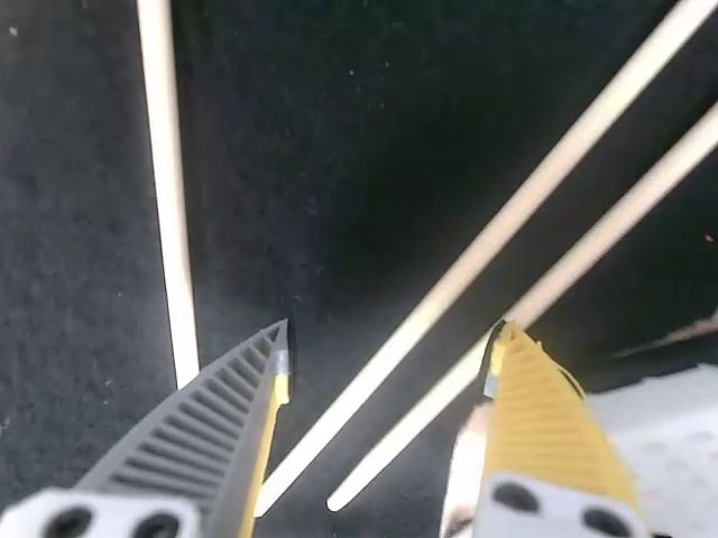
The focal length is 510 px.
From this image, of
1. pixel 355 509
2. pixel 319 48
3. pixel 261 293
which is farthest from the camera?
pixel 355 509

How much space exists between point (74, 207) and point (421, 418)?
0.109m

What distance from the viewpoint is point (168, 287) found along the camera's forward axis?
0.446 ft

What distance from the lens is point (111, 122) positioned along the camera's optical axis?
12.1 cm

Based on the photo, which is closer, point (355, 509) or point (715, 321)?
point (715, 321)

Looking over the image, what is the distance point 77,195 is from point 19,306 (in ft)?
0.125

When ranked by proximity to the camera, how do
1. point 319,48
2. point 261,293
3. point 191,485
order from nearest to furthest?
point 191,485 < point 319,48 < point 261,293

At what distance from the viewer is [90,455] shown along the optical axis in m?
0.159

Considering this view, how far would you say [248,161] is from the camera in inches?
4.81

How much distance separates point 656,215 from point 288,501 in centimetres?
13.3

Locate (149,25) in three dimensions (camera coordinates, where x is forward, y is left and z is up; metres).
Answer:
(0.112, 0.043, 0.052)

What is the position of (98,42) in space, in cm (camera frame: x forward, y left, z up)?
(11.4, 5.5, 4.9)

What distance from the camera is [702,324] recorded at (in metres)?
0.133

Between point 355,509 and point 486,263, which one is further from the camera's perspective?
point 355,509

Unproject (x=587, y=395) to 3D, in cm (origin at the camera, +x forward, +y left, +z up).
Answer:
(14.1, -6.6, -3.7)

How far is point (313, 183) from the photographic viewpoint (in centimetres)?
12.3

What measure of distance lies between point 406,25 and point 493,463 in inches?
3.46

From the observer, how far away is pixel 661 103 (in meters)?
0.113

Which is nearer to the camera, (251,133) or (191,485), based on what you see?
(191,485)

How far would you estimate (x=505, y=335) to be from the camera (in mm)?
123

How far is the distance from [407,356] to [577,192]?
60 millimetres

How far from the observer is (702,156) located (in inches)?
4.58

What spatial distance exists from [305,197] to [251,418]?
54 mm
